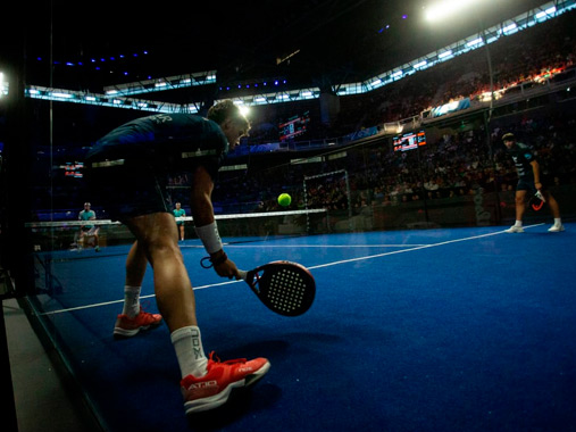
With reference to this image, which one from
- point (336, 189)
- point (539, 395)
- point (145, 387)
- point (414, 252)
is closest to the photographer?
point (539, 395)

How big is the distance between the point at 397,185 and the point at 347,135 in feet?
53.6

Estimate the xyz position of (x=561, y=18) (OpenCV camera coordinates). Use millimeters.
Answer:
(14453, -10438, 17784)

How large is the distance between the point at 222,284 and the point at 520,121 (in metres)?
9.43

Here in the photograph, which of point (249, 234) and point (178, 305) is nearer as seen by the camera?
point (178, 305)

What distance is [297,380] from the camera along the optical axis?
45.1 inches

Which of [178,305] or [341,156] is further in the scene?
[341,156]

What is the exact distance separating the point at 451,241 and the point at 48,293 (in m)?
5.40

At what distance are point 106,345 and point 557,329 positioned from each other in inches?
83.0

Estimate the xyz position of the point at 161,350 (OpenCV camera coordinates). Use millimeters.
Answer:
(-616, 655, 1538)

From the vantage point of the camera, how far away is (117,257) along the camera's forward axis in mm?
6467

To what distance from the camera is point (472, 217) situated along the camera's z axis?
8919 millimetres

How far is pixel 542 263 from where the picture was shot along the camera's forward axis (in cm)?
287

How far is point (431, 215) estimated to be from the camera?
31.8ft

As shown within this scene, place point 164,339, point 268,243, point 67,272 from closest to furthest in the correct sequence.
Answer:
point 164,339 < point 67,272 < point 268,243

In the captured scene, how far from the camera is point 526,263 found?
2.93 meters

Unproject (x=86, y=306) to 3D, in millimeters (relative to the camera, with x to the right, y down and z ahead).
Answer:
(-1580, 709, 2450)

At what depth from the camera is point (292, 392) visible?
3.46 feet

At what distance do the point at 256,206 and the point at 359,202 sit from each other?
398cm

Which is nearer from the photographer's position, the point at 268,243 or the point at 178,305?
the point at 178,305

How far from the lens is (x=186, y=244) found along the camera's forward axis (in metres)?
10.6

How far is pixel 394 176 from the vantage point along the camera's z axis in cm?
1056

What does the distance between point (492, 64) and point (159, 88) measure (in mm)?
24716
